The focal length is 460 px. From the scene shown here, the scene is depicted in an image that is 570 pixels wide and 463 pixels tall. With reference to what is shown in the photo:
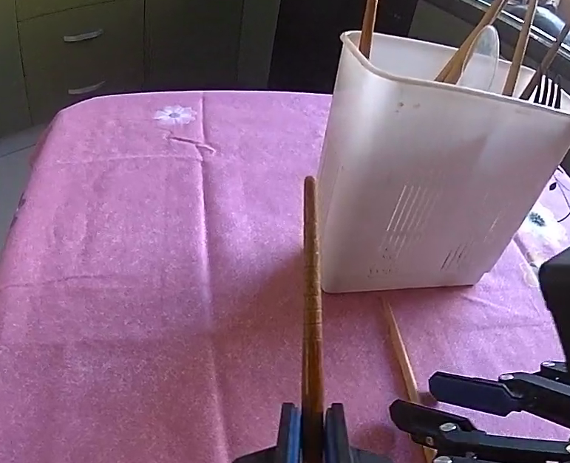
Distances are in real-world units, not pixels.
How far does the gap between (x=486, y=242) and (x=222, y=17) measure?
1.710m

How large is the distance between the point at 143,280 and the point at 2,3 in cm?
149.5

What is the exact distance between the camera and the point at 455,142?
8.61 inches

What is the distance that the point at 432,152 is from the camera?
0.222 m

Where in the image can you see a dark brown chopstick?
(312, 297)

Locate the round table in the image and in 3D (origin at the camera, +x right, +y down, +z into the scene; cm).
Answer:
(137, 282), at (-9.7, 3.1, 28.7)

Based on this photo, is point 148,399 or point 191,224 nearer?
point 148,399

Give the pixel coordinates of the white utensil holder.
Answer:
[432, 193]

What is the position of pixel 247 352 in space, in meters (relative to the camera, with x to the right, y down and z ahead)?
(-0.022, 0.070, 0.259)

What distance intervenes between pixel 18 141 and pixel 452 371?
1.819 meters

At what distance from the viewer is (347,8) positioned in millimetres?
1199

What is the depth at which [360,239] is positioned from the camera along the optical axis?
262 mm

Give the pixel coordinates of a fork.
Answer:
(543, 94)

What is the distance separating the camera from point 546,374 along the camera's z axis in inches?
8.21

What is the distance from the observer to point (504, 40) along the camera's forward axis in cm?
80.8

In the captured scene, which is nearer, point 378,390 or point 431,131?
point 431,131

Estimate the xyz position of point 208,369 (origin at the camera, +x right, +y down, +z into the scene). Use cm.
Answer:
(-4.4, 7.7, 24.6)

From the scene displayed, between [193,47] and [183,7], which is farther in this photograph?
[193,47]

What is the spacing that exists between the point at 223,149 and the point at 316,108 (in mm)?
139

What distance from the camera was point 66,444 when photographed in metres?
0.201

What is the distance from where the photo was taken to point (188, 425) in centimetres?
22.0
